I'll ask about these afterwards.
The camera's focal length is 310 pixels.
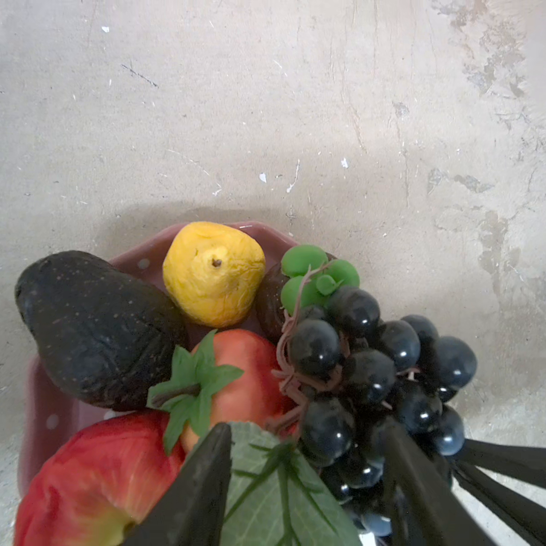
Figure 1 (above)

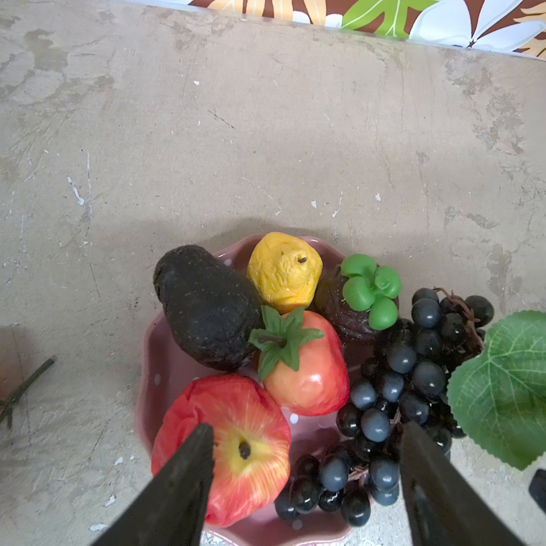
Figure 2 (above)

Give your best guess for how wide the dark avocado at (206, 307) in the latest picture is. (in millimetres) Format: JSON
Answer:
{"result_mm": 66}
